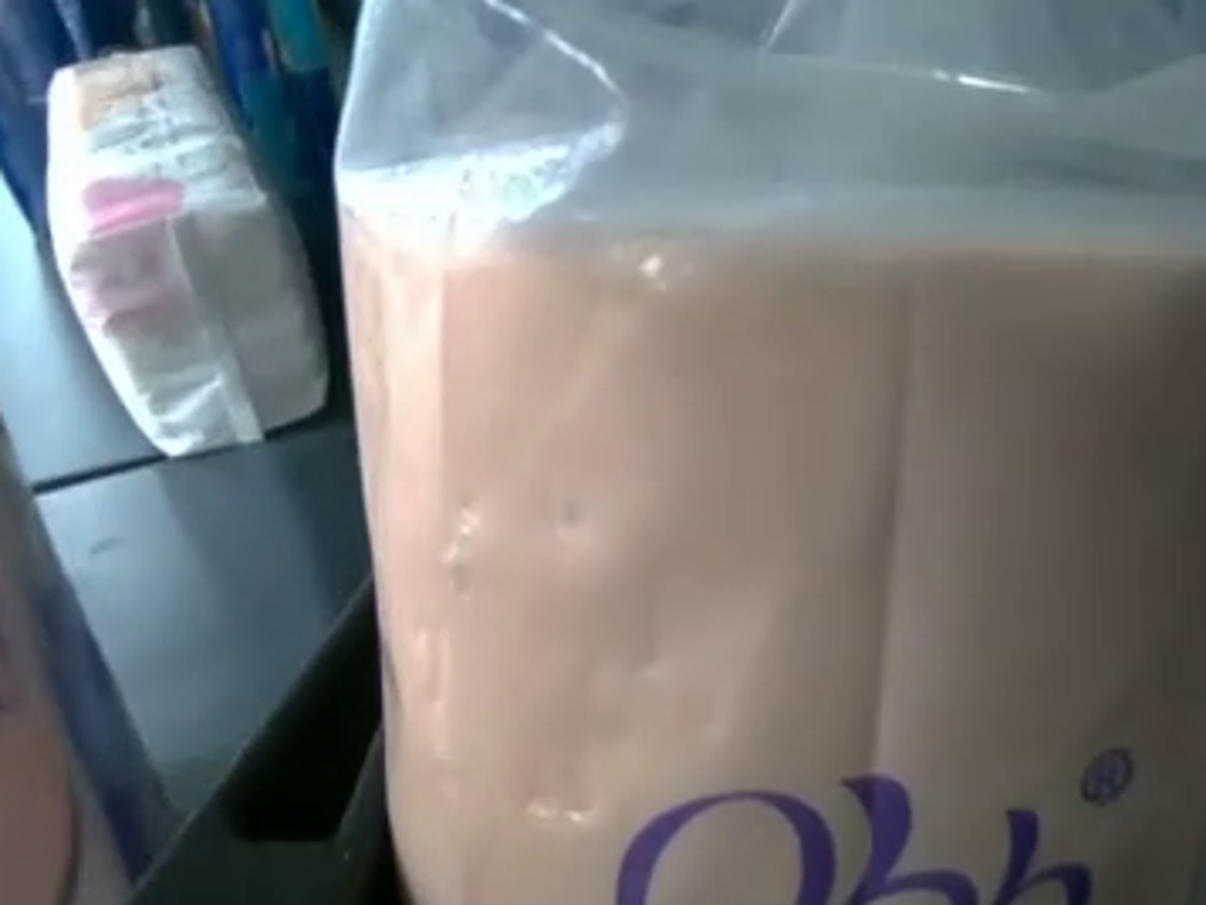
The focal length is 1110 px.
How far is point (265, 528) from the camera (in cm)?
43.7
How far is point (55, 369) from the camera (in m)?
0.523
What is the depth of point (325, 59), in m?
0.583
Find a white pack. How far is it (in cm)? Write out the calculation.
Pixel: (173, 244)
Endpoints: (70, 291), (277, 208)
Span in pixels = √((277 − 70)² + (291 − 208)²) = 223 px
True span ≈ 8.0 cm
Depth = focal length × true span / span in pixels = 1110 × 8.0 / 223 = 39.8 cm
